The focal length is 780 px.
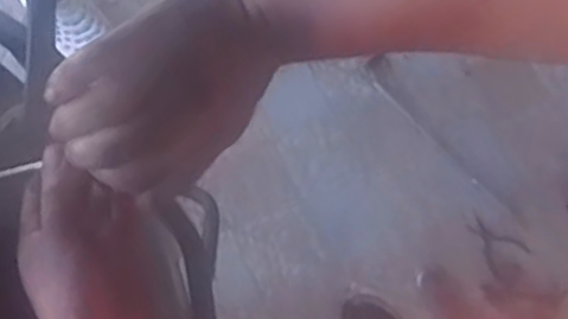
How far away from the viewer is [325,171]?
1.55 m

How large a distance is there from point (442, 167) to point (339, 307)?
13.31 inches

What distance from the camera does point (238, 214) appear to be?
1.51m

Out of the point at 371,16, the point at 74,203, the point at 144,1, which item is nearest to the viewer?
the point at 371,16

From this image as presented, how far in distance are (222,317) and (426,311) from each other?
0.37 meters

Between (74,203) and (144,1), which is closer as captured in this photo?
(74,203)

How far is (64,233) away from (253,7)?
0.564ft

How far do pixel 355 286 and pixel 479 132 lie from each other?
0.39 meters

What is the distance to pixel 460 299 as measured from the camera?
1.50 m

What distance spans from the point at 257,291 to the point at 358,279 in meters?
0.19

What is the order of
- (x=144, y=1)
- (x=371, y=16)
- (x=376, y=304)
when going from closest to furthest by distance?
(x=371, y=16), (x=376, y=304), (x=144, y=1)

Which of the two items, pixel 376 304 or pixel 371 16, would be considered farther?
pixel 376 304

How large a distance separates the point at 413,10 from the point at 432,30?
0.01m

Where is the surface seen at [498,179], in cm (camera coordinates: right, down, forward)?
(41.3, 3.6, 156.7)

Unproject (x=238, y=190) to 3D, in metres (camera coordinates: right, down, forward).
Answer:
(-0.089, 0.059, 1.525)

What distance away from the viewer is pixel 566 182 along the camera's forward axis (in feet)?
5.11

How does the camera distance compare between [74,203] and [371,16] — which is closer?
[371,16]

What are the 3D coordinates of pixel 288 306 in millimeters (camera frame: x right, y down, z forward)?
(6, 269, 1478)

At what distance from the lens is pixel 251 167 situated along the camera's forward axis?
1.54 metres

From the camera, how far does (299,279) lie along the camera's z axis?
149.8 cm

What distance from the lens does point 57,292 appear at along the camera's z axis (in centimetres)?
43.8

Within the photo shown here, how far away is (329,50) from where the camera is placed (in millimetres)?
417

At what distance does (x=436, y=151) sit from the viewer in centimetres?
156.5
